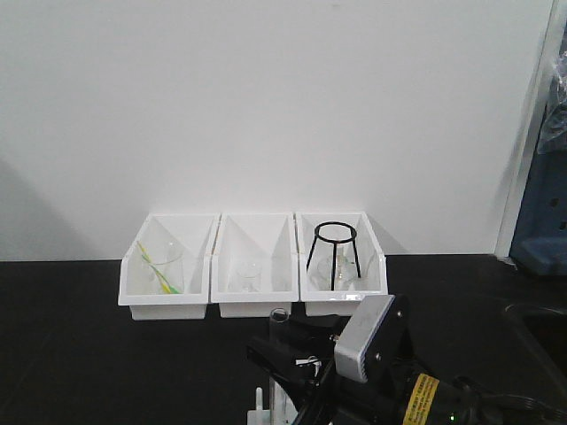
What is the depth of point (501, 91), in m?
0.861
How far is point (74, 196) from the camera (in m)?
0.929
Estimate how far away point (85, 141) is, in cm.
88.0
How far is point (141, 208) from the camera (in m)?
0.941
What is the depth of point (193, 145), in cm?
88.2
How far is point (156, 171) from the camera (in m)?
0.902
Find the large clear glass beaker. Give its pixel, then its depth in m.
(165, 258), 0.960 m
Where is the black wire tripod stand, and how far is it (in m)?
(336, 233), 0.958 m
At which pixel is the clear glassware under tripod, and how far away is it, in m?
(319, 274), 0.920 m
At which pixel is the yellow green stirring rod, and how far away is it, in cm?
(167, 287), 86.4 cm
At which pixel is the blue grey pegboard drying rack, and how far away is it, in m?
(539, 238), 0.957 m
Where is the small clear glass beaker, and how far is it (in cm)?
(251, 273), 91.7 cm
